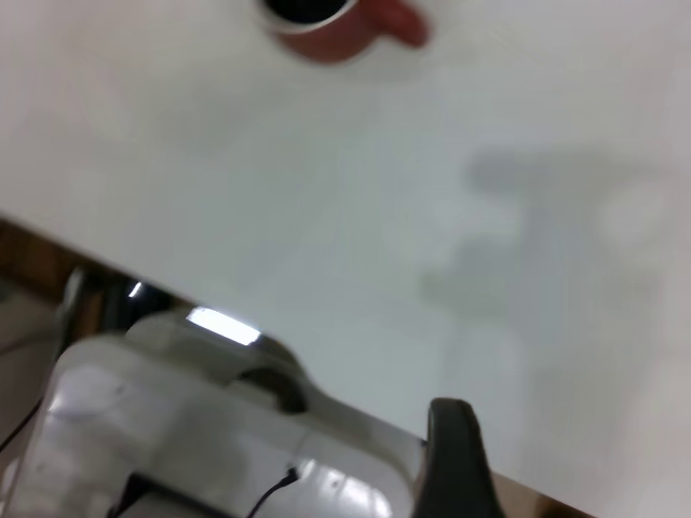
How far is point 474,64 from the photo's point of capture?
476 millimetres

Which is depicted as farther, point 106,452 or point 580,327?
point 106,452

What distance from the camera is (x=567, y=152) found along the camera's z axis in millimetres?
472

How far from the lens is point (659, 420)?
48.5 centimetres

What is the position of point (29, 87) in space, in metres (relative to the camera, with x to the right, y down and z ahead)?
(-0.254, -0.145, 0.543)

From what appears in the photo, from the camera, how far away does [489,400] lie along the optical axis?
0.505m

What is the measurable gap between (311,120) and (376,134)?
51 mm

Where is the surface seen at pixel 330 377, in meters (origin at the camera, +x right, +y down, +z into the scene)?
(-0.007, 0.090, 0.525)

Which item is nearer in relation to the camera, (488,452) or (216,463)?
(488,452)

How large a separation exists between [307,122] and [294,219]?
0.247ft

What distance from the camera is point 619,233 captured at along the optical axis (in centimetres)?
47.3

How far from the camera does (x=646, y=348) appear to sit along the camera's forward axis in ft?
1.575

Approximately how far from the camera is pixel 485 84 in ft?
1.563

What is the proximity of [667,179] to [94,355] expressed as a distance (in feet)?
1.580

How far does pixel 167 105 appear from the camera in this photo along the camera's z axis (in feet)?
1.716

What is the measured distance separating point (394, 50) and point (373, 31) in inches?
1.06

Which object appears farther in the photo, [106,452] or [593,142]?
[106,452]

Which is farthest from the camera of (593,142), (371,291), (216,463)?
(216,463)

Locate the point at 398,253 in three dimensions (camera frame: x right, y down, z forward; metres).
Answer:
(0.046, -0.009, 0.504)

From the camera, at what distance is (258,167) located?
516 millimetres

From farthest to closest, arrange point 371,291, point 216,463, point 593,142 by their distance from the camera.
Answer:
1. point 216,463
2. point 371,291
3. point 593,142

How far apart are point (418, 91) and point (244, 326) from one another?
0.752 feet

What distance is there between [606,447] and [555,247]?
15.5cm
